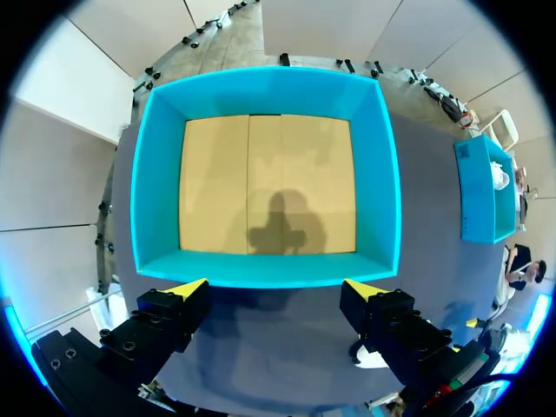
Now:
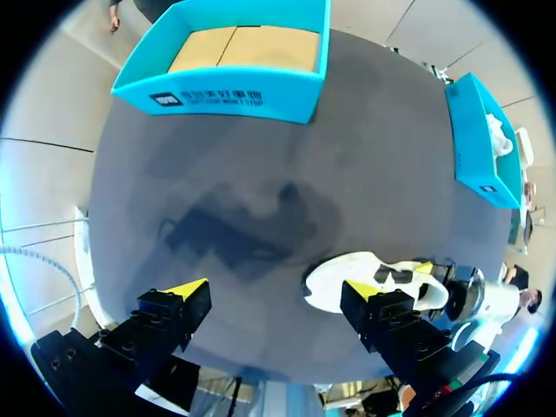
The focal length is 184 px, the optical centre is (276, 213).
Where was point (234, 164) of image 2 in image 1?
[300, 304]
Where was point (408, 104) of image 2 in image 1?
[430, 192]
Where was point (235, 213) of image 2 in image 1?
[306, 334]
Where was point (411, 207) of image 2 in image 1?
[427, 283]
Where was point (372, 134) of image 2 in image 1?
[403, 243]
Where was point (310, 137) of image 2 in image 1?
hidden
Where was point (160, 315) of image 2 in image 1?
on the gripper
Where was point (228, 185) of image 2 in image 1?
[297, 319]
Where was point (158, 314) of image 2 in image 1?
on the gripper
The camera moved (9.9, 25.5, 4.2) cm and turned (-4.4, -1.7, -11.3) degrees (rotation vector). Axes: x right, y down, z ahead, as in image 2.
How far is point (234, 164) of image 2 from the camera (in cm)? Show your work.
Match in image 1: (300, 304)
Lens distortion: too large to triangulate
Depth by eye ≈ 31.5 cm
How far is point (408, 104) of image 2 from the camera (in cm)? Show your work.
Match in image 1: (430, 192)
Lens distortion: too large to triangulate
Depth by eye ≈ 29.0 cm
